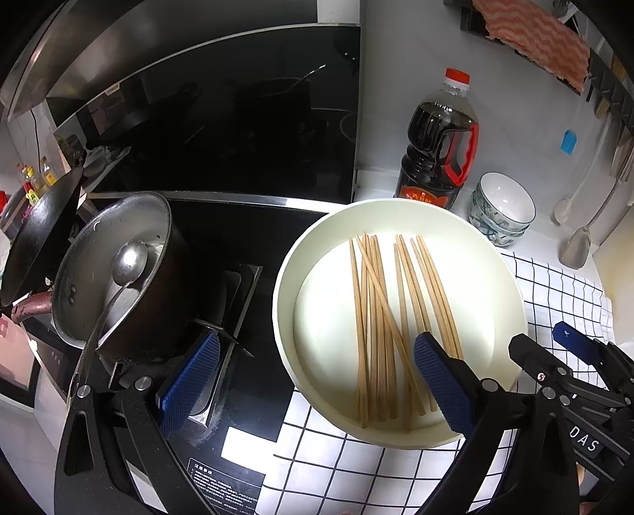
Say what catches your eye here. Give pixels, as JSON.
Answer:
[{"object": "striped pink towel", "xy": [535, 40]}, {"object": "steel range hood", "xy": [151, 48]}, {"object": "black glass backsplash", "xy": [238, 131]}, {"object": "rack", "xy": [606, 79]}]

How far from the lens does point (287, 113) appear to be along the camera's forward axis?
28.3cm

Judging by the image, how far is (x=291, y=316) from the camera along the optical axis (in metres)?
0.266

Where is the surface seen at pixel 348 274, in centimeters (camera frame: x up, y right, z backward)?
(-1.2, 3.9, -30.4)

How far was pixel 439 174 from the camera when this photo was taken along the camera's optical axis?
285 mm

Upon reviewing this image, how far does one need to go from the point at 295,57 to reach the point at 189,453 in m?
0.490

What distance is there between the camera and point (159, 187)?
0.460 m

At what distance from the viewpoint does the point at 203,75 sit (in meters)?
0.243

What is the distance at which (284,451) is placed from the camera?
0.649 ft

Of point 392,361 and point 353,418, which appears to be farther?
point 392,361

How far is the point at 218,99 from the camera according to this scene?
0.277 metres

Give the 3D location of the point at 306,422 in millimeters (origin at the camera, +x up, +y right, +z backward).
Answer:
(-165, -11, -218)

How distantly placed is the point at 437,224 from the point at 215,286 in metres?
0.303

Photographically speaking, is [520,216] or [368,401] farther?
[520,216]

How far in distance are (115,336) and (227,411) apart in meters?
0.150

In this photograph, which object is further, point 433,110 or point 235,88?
point 235,88

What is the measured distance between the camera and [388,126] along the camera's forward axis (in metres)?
0.343

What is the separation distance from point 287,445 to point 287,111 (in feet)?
1.324
